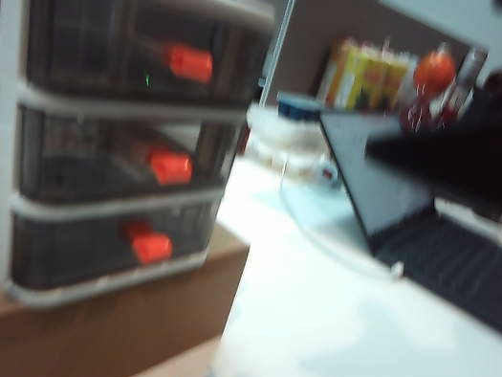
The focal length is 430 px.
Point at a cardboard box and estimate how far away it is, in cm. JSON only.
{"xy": [7, 364], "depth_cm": 23.2}
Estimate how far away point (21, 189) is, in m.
0.20
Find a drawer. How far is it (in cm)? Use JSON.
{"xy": [77, 160], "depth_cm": 21.7}
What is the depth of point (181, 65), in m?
0.22
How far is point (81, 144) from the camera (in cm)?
21.6
